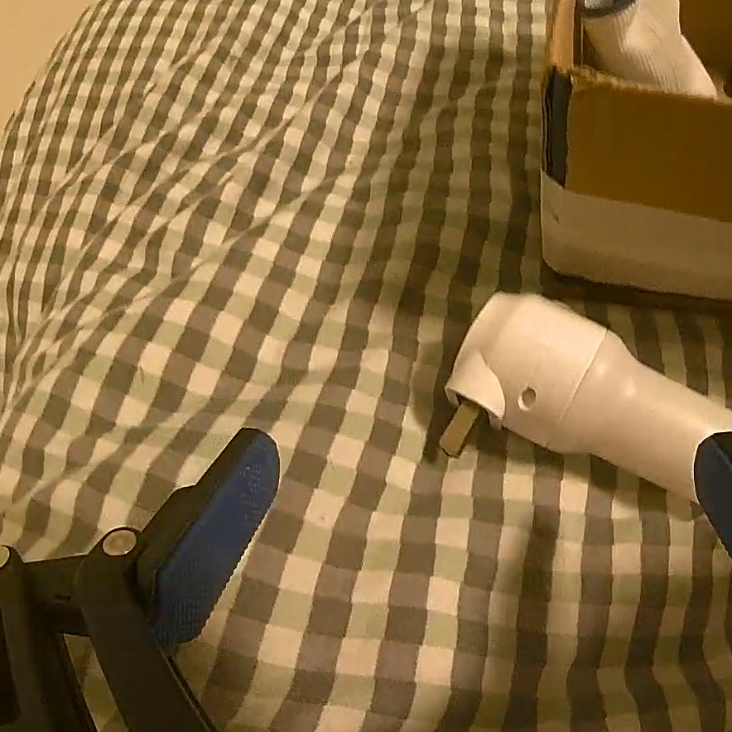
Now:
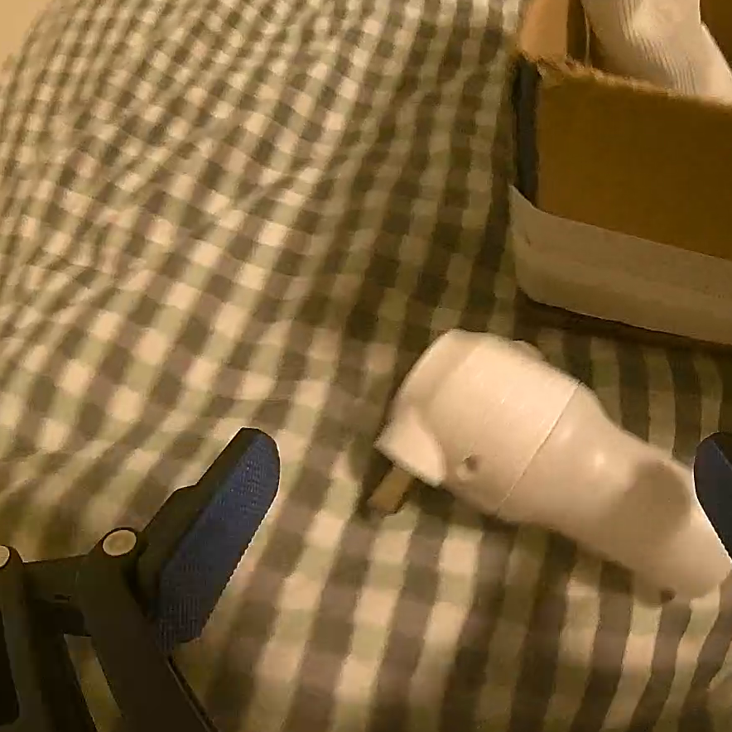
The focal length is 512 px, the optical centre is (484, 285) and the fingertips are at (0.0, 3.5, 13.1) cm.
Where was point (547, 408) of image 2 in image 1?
[584, 349]
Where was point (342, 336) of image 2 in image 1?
[396, 312]
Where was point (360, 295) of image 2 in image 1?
[409, 277]
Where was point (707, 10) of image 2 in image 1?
[686, 24]
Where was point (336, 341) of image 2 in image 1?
[392, 316]
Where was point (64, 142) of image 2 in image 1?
[100, 159]
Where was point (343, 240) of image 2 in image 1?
[386, 233]
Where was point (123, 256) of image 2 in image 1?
[179, 256]
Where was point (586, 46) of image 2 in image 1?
[585, 60]
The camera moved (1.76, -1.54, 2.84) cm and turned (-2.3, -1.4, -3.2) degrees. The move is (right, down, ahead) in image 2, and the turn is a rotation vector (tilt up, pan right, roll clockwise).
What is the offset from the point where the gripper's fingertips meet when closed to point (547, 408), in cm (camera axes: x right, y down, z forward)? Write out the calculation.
Same point in image 1: (584, 349)
Lens distortion: small
Without the rotation = (584, 349) rotated by (2.3, 1.4, 3.2) degrees = (593, 334)
Disparity in y = 334 - 408 = -74 px
Pixels from centre = 334 - 285 = 49 px
Depth = (focal length · move down - pixels from centre · move ahead) / disparity = (512 · (-1.54) - 49 · 2.84) / (-74) = (-788.48 - 139.16) / (-74) = -927.64 / (-74) = 12.5 cm
Right of the camera = (x - centre x) · depth / focal length = (547 - 484) · 12.5 / 512 = 1.5 cm
Down from the camera = (y - centre y) · depth / focal length = (408 - 285) · 12.5 / 512 = 3.0 cm
From the fingertips = (right, down, depth) - fingertips = (1.5, 3.0, 12.5) - (0.0, 3.5, 13.1) = (1.5, -0.5, -0.6) cm
Between the fingers? yes
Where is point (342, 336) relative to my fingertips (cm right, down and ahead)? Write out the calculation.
Same point in image 1: (396, 312)
Lens distortion: small
Without the rotation = (396, 312) rotated by (2.3, 1.4, 3.2) degrees = (408, 287)
Disparity in x = 408 - 342 = 66 px
Pixels from centre = 408 - 484 = -76 px
Depth = (focal length · move right - pixels from centre · move ahead) / disparity = (512 · 1.76 - (-76) · 2.84) / 66 = (901.12 - (-215.84)) / 66 = 1116.96 / 66 = 16.9 cm
Right of the camera ≈ -4.9 cm
Down from the camera ≈ 1.8 cm
From the fingertips = (right, down, depth) - fingertips = (-4.9, 1.8, 16.9) - (0.0, 3.5, 13.1) = (-4.9, -1.7, 3.8) cm
Between the fingers? no
